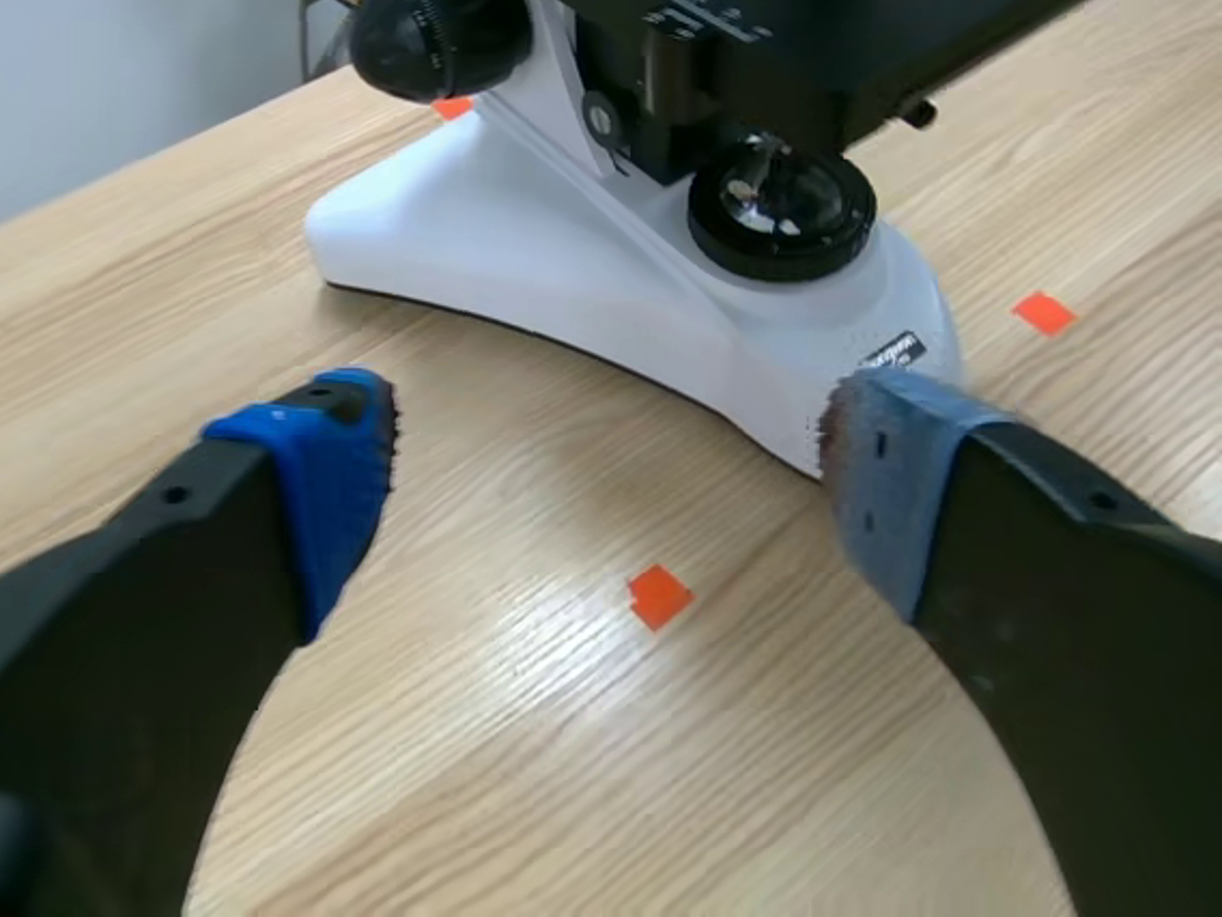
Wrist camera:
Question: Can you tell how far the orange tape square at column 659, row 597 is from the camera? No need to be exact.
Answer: Roughly 30 cm

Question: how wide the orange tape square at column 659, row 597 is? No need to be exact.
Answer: Roughly 2 cm

